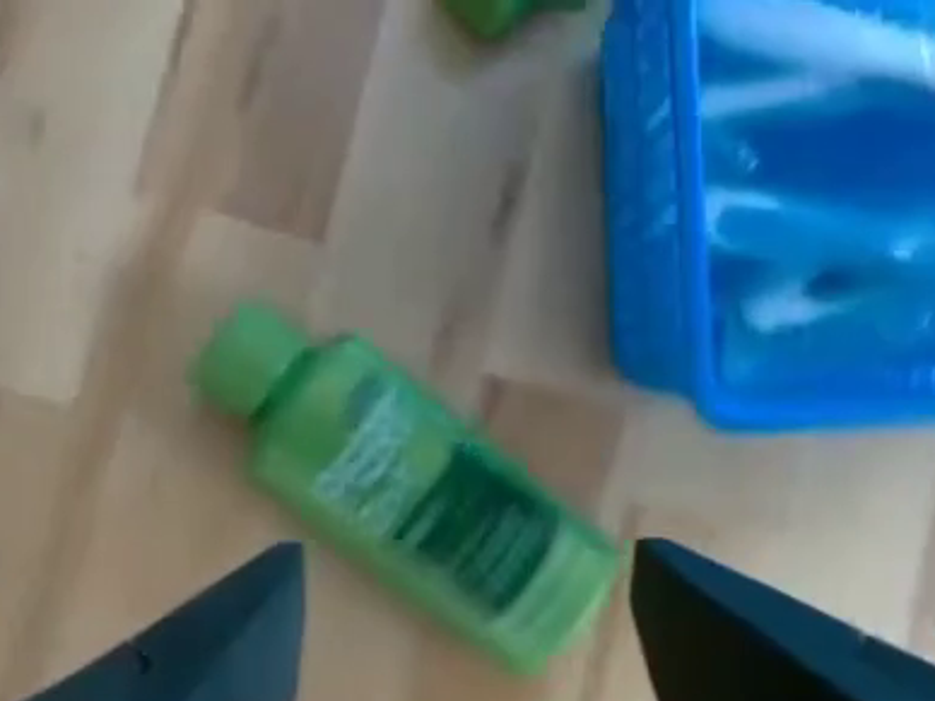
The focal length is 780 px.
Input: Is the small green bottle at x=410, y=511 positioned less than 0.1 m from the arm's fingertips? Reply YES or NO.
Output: YES
